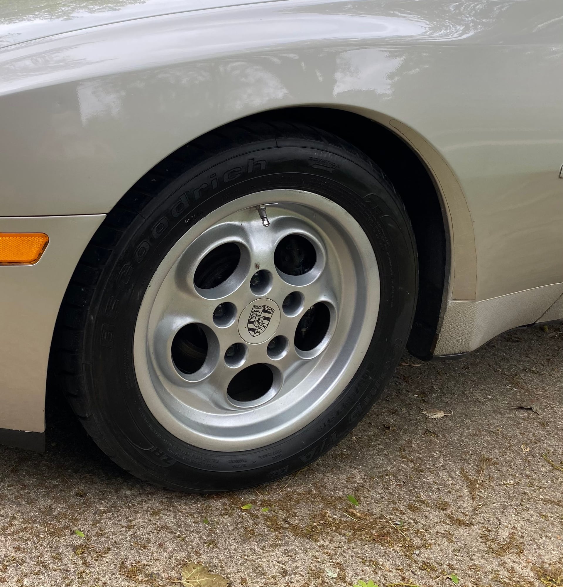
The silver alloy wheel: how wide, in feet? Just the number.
1.5
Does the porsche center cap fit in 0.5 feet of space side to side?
Yes
